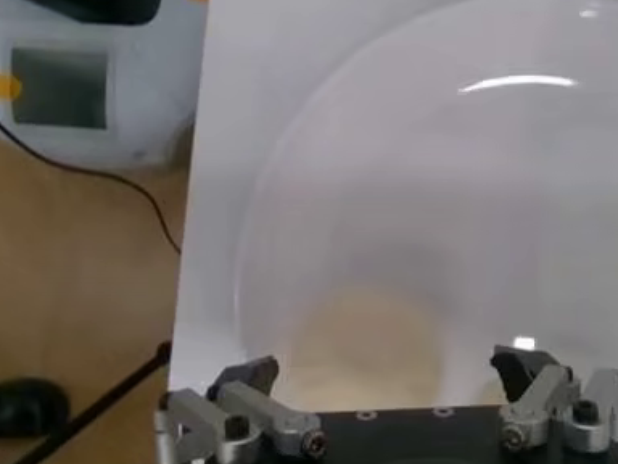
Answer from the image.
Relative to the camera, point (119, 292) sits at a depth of 42.7 in.
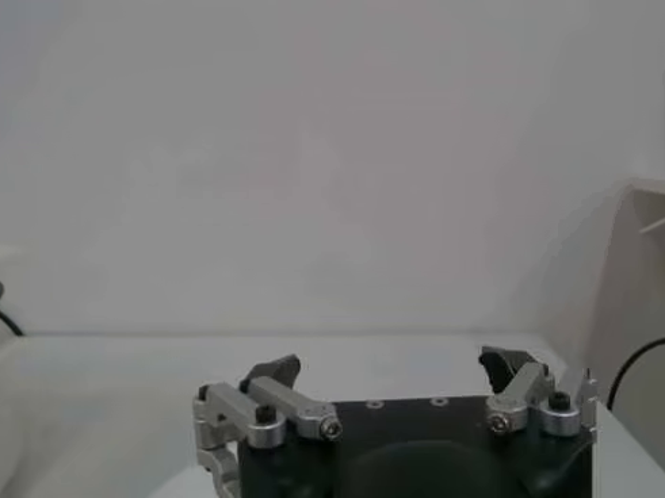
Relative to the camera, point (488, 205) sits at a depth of 22.6 in.
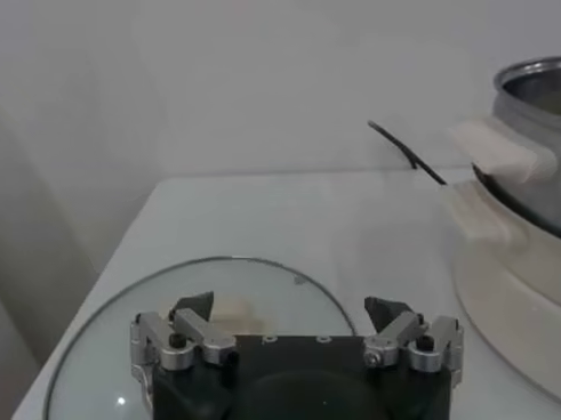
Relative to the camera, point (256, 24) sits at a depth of 21.2 in.
